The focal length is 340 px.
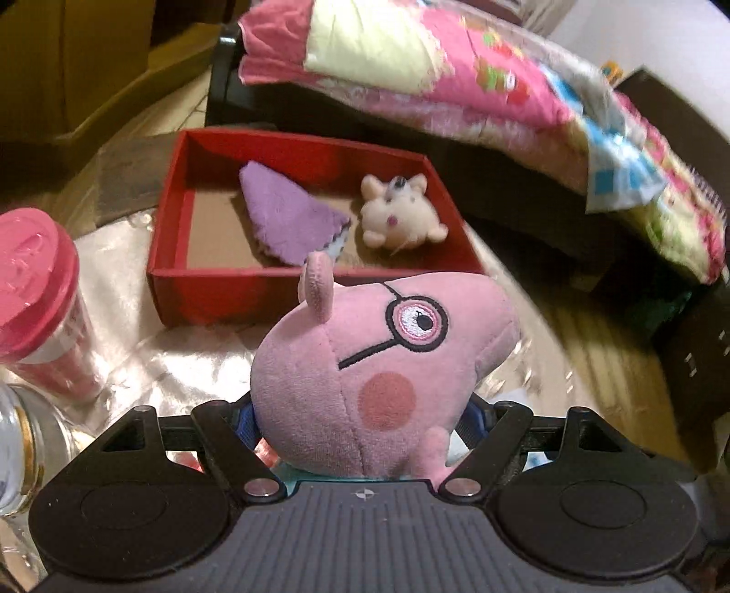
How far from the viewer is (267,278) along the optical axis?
22.7 centimetres

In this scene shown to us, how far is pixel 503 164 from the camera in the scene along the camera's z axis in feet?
1.795

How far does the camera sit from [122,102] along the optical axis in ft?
1.890

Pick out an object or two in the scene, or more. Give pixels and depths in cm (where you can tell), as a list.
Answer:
- purple cloth (288, 215): 31.9 cm
- pink pig toy (383, 370): 9.6 cm
- red box (292, 283)
- shiny worktop (137, 319): 23.0 cm
- cream plush (402, 215): 33.2 cm

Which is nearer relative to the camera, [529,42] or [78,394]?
[78,394]

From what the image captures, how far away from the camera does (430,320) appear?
0.344 feet

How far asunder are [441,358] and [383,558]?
0.214 ft

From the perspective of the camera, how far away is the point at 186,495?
5.3cm

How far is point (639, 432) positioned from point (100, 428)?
133.0 cm

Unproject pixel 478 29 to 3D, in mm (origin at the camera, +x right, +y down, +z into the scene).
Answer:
(196, -476, 412)

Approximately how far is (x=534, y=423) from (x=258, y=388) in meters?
0.084

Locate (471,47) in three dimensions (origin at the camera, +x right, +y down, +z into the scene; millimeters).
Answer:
(170, -414, 404)

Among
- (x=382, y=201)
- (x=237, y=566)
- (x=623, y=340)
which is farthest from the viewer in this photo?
(x=623, y=340)

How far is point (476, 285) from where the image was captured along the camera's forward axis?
4.51 inches

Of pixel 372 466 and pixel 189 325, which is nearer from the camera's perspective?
pixel 372 466

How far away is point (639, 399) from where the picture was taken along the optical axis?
0.894 m

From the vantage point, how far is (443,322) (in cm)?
10.5

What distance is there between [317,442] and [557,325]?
96.7 centimetres
